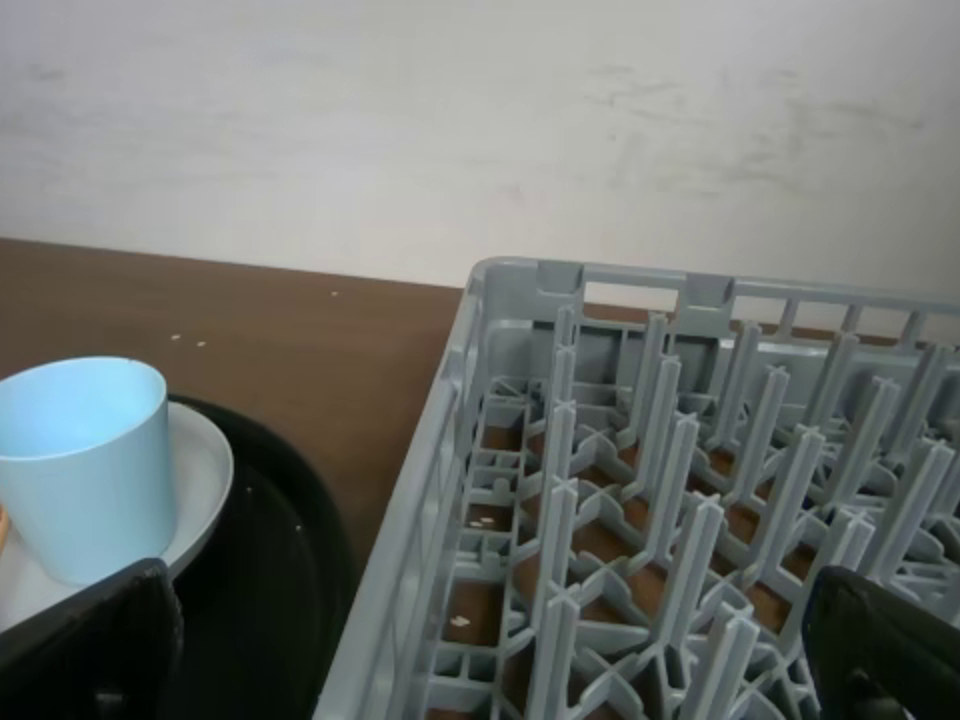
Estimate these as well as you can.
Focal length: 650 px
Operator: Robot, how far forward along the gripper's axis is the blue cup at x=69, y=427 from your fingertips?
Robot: about 7.6 in
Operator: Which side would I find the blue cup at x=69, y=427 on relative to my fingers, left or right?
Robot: left
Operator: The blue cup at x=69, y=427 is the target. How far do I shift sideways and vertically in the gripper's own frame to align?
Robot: left by 7.8 in, down by 3.4 in
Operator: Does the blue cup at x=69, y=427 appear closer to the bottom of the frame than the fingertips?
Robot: no
